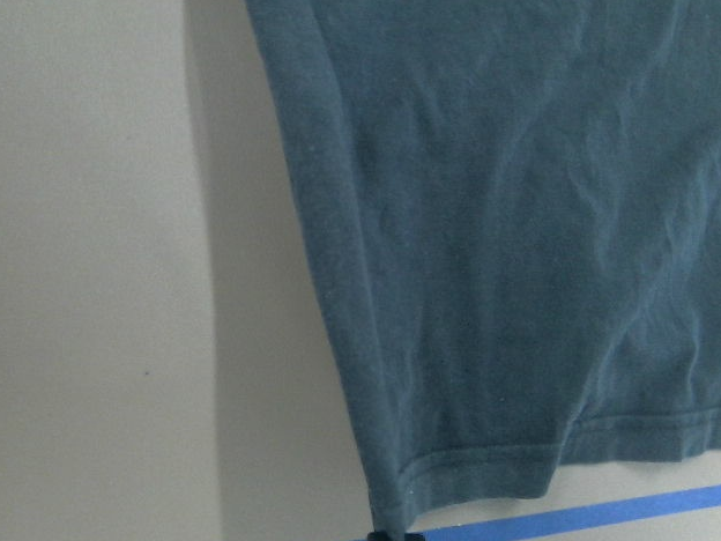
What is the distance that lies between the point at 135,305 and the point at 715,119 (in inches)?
11.19

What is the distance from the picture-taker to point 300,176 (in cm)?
18.7

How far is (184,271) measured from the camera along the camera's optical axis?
0.198 m

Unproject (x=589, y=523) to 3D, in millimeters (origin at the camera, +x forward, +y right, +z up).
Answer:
(240, 103, -114)

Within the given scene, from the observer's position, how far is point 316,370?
209 millimetres

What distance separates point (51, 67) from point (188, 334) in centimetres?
10.7

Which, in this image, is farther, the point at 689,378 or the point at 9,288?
the point at 689,378

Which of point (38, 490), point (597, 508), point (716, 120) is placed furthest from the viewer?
point (716, 120)

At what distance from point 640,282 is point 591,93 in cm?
9.1

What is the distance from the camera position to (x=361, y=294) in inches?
7.15

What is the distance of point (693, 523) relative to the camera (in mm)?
256

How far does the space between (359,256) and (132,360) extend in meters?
0.089

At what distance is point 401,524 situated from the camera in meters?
0.163

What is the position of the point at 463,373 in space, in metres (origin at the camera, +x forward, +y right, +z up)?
(0.225, 0.043, -0.043)

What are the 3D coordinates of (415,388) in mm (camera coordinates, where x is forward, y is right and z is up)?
(219, 22, -48)

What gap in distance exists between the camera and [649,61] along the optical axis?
26.3 centimetres

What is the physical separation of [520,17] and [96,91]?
183 mm

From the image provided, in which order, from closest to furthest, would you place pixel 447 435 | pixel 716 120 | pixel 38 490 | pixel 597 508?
pixel 38 490, pixel 447 435, pixel 597 508, pixel 716 120

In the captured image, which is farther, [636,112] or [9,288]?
[636,112]

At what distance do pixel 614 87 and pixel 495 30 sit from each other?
2.55 inches

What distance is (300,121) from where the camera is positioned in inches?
7.56

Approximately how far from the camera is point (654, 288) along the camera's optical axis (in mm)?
248
